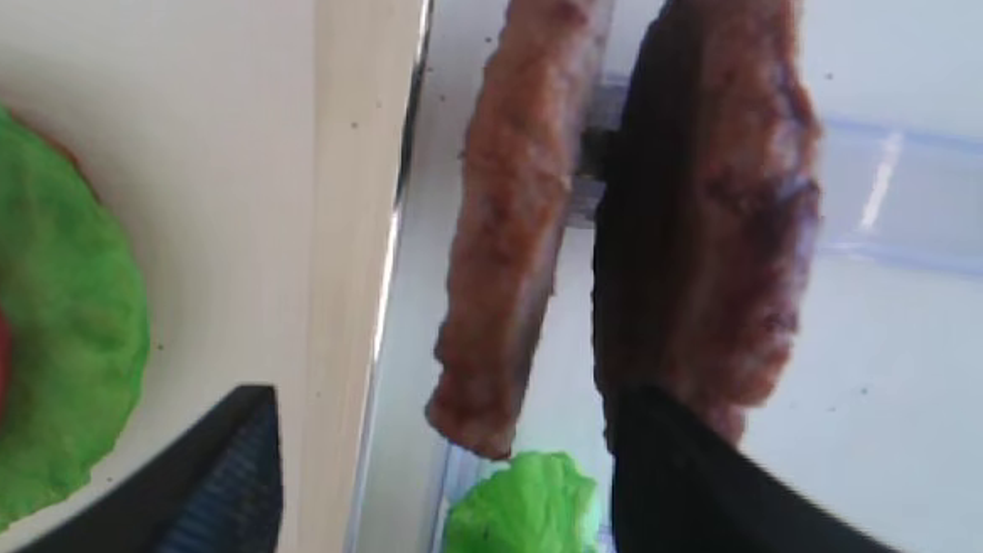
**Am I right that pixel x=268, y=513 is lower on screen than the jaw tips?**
Yes

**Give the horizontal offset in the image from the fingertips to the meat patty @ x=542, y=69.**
Right by 0.014 metres

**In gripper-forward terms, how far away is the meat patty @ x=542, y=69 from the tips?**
0.013 metres

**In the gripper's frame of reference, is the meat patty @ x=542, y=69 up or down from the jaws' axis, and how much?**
Up by 0.052 metres

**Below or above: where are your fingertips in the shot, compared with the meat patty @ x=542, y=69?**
Below

